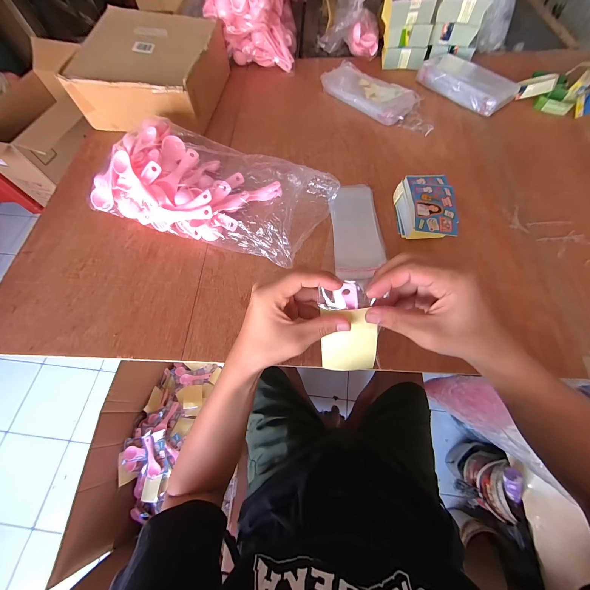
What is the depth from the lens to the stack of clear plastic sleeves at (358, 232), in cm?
42.2
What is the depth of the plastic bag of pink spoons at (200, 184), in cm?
42.4
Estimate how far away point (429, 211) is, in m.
0.38
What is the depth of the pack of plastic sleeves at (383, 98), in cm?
54.6
